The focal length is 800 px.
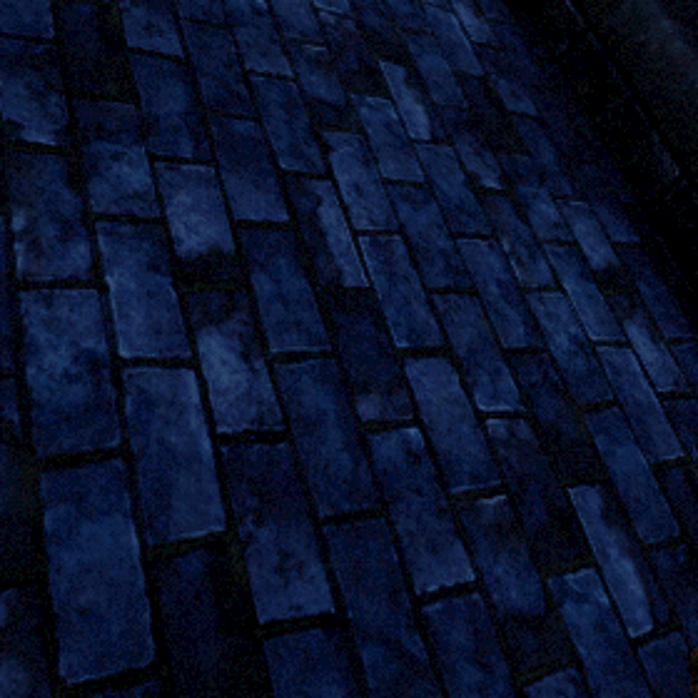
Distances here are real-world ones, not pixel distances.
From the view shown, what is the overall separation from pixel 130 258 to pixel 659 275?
196 cm

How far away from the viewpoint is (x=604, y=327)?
261 cm

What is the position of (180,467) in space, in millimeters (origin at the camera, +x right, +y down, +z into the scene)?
(-342, 226, 1618)

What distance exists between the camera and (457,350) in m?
2.21

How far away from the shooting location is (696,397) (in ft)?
8.81

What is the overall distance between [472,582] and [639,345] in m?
1.14

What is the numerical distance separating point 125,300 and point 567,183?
183 cm

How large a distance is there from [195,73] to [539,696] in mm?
1737

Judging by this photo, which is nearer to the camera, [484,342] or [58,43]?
[58,43]

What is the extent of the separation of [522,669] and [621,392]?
3.12 feet

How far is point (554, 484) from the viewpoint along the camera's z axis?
2.16 metres

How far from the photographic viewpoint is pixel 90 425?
1552 mm

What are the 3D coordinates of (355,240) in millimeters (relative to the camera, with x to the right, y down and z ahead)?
(10, -310, 2195)

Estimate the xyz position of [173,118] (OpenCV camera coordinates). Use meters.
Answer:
(-0.47, -0.62, 2.04)

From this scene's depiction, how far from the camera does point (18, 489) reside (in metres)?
1.43

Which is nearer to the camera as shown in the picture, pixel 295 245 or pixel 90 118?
pixel 90 118

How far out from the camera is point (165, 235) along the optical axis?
6.08 ft

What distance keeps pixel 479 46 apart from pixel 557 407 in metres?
1.57

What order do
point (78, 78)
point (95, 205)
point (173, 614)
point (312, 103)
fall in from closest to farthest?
point (173, 614), point (95, 205), point (78, 78), point (312, 103)

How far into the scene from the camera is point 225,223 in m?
1.97

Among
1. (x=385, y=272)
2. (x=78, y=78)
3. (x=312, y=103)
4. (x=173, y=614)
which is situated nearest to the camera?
(x=173, y=614)

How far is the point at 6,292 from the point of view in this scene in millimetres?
1569
